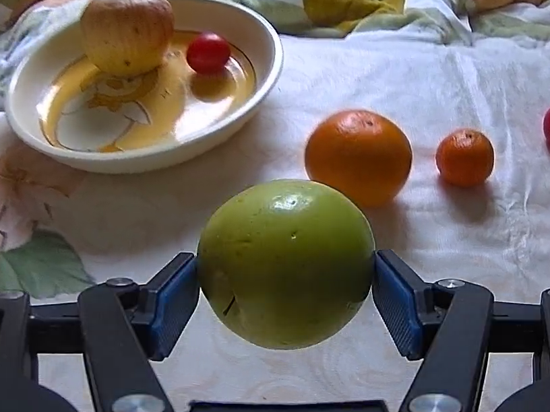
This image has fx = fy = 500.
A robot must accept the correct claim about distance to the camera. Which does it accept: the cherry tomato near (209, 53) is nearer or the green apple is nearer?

the green apple is nearer

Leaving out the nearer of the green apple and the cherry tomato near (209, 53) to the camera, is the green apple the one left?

no

